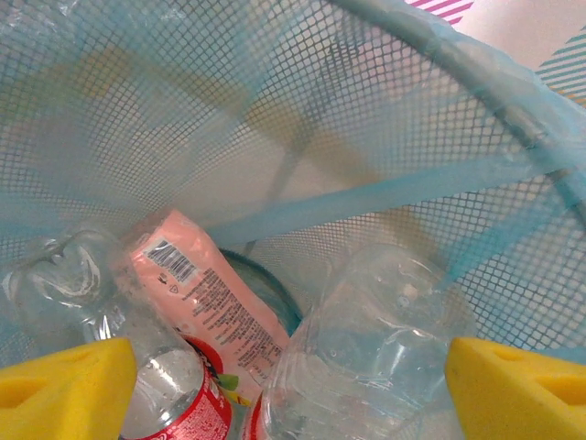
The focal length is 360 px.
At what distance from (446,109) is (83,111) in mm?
146

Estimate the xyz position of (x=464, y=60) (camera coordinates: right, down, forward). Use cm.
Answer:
(6.0, -5.4, 12.1)

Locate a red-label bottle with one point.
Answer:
(188, 403)

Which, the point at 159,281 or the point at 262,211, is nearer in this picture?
the point at 159,281

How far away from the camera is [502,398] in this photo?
7.1 centimetres

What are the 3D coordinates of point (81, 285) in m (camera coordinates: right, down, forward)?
(-0.106, 0.033, 0.183)

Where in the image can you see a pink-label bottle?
(206, 307)

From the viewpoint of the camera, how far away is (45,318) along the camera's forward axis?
0.173 m

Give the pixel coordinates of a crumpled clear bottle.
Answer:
(375, 357)

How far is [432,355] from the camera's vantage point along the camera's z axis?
146mm

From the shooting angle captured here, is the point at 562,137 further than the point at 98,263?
No

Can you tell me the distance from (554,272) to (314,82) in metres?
0.112

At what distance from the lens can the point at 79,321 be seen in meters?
0.178

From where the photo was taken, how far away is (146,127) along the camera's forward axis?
0.174m

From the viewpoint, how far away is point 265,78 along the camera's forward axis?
15.4 centimetres

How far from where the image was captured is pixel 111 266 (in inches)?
7.71

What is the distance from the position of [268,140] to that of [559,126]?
0.398 feet

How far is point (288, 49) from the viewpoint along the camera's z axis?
140 mm

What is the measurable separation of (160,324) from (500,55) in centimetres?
19.6

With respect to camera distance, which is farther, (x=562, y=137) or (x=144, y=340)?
(x=144, y=340)
